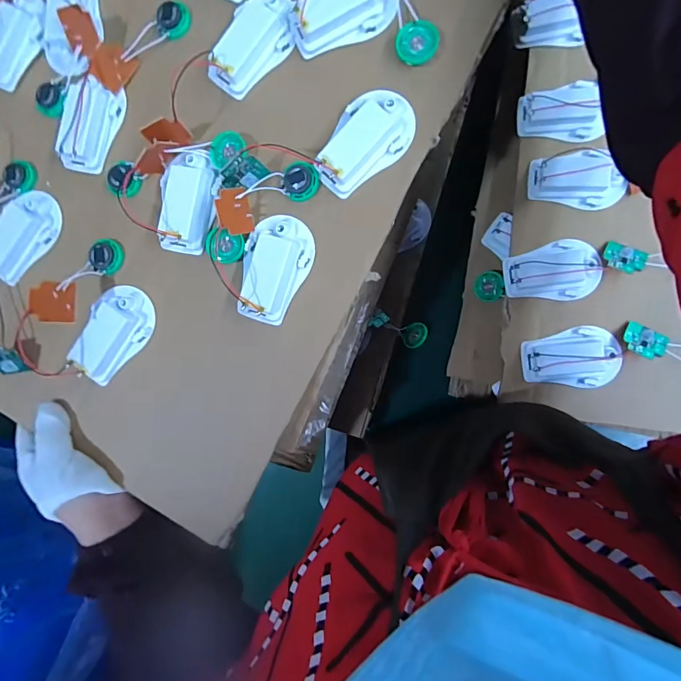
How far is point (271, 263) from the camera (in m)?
0.290
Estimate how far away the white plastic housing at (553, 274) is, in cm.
36.0
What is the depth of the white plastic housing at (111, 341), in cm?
31.9
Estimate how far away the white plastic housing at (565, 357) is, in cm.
35.5
